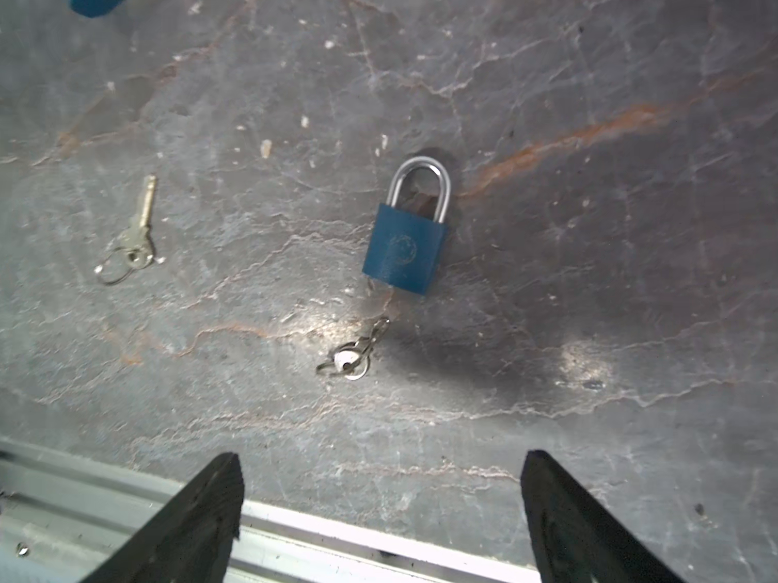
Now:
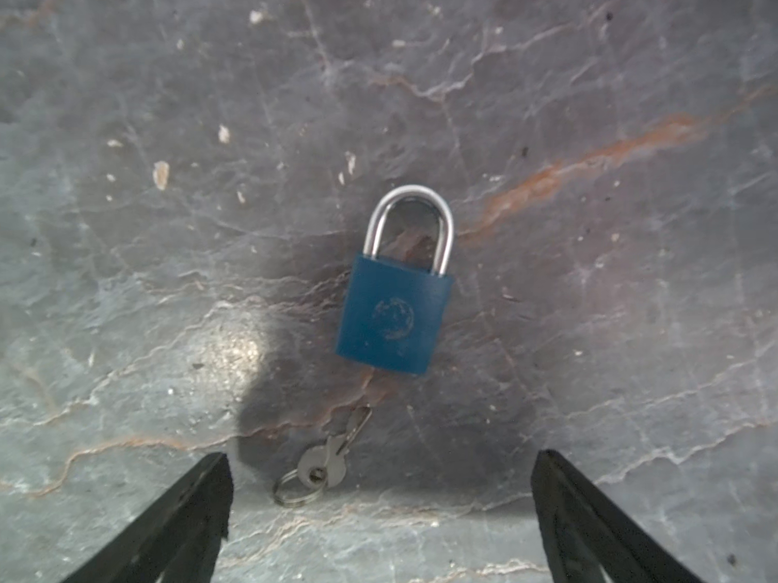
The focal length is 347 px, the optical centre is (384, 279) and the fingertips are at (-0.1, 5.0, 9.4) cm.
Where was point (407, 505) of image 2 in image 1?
[411, 404]
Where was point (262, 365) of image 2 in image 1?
[317, 282]
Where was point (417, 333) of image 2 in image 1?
[418, 262]
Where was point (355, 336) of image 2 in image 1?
[375, 261]
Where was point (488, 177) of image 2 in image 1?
[482, 153]
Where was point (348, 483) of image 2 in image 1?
[369, 379]
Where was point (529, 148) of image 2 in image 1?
[515, 131]
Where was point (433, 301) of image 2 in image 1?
[432, 240]
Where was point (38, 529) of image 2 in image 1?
[176, 379]
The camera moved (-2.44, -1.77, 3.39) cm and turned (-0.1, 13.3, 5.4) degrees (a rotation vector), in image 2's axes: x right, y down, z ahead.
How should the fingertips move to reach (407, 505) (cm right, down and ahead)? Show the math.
Same point in image 1: (411, 404)
Lens distortion: small
Without the rotation = (411, 404) rotated by (0.1, -13.3, -5.4) degrees = (342, 405)
Disparity in y = 405 − 505 = -100 px
Pixels from centre = 405 − 279 = 126 px
Depth = (focal length × move down − pixels from centre × move ahead) / disparity = (347 × (-1.77) − 126 × 3.39) / (-100) = (-614.19 − 427.14) / (-100) = -1041.33 / (-100) = 10.4 cm
Right of the camera ≈ 0.7 cm
Down from the camera ≈ 6.4 cm
Offset = (right, down, depth) − fingertips = (0.7, 6.4, 10.4) − (-0.1, 5.0, 9.4) = (0.8, 1.4, 1.0) cm
Between the fingers? maybe
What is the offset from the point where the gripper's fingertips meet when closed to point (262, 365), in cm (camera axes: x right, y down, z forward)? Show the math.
Same point in image 1: (317, 282)
Lens distortion: small, but non-square pixels can throw off triangulation
Estimated depth ≈ 9.8 cm
Right of the camera ≈ -3.4 cm
Down from the camera ≈ 2.3 cm
Offset = (right, down, depth) − fingertips = (-3.4, 2.3, 9.8) − (-0.1, 5.0, 9.4) = (-3.3, -2.7, 0.4) cm
Between the fingers? no
